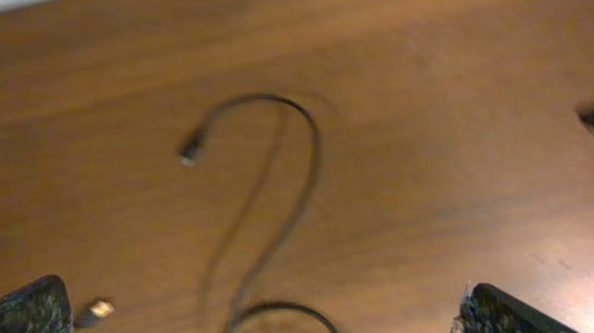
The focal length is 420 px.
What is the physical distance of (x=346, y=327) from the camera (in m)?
0.454

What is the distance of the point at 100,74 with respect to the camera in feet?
1.611

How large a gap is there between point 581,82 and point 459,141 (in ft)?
0.535

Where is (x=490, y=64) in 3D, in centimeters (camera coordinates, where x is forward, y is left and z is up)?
(50.1, -22.7, 12.1)

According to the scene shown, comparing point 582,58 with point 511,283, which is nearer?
point 511,283

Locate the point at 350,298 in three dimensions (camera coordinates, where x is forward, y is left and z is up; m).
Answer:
(0.458, -0.057, -0.141)

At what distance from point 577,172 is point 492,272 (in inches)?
5.92

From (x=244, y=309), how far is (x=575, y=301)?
13.86 inches

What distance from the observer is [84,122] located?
482 millimetres

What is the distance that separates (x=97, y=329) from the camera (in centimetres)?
44.8

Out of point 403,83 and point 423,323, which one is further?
point 403,83

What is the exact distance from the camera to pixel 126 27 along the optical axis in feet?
1.642

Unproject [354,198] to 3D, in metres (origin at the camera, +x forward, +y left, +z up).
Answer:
(0.474, -0.063, -0.036)

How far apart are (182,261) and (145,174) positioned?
10.7cm

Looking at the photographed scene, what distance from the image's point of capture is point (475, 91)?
496mm

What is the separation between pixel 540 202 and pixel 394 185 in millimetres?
161

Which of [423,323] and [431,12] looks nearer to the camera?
[423,323]

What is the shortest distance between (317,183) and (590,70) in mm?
348

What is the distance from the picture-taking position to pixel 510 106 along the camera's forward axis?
19.45 inches

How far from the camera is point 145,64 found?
1.621ft

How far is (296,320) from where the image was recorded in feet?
1.488
